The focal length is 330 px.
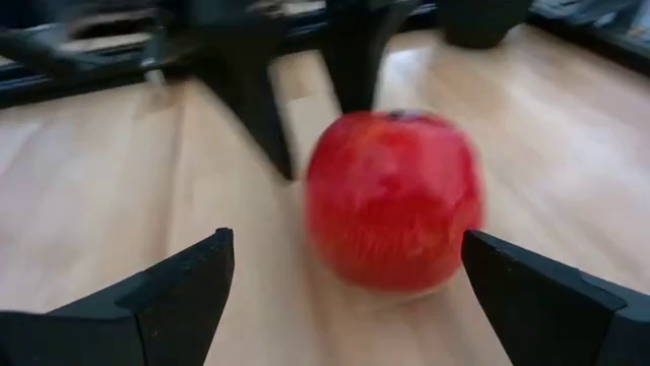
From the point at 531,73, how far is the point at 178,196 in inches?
12.80

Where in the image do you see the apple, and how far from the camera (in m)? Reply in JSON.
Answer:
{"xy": [391, 198], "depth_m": 0.117}

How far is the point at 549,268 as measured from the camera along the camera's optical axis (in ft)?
0.250

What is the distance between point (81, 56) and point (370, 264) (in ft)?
1.339

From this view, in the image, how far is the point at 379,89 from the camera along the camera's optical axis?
1.015ft

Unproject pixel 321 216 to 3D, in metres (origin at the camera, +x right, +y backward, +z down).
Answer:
(-0.001, -0.129, 0.012)

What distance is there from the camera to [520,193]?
0.201 meters

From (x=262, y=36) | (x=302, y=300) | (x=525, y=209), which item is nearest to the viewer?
(x=262, y=36)

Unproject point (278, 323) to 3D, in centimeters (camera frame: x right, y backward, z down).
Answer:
(-2.1, -15.6, 6.5)

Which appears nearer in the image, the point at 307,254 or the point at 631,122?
the point at 307,254

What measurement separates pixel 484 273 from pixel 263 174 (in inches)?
6.75

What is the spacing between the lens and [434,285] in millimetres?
128

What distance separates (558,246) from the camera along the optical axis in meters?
0.173

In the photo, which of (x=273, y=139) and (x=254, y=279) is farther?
(x=254, y=279)

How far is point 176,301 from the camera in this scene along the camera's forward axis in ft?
0.230

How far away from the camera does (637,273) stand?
158mm

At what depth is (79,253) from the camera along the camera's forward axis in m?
0.199

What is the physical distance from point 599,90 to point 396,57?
184 mm
